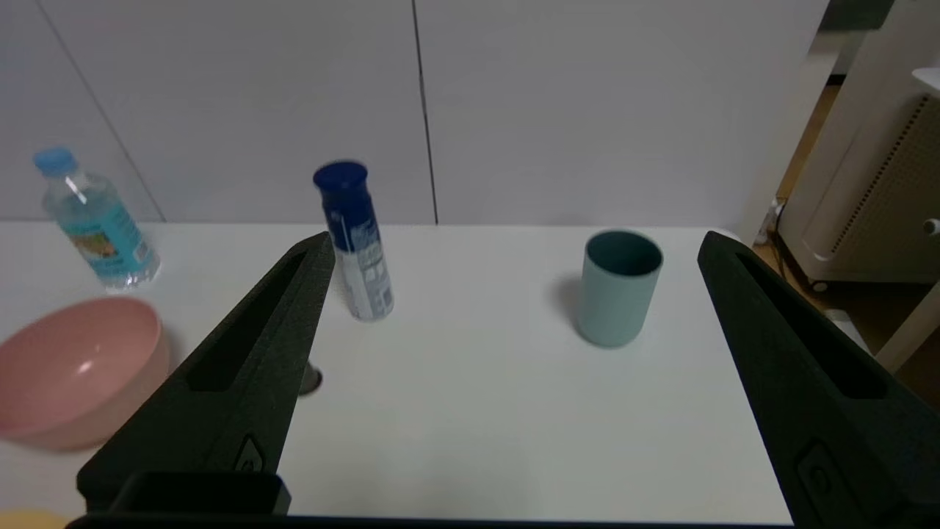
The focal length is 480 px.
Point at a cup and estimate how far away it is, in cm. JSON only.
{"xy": [617, 287], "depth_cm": 42.2}
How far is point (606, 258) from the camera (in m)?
0.478
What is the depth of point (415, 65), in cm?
51.3
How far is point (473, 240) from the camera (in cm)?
62.6
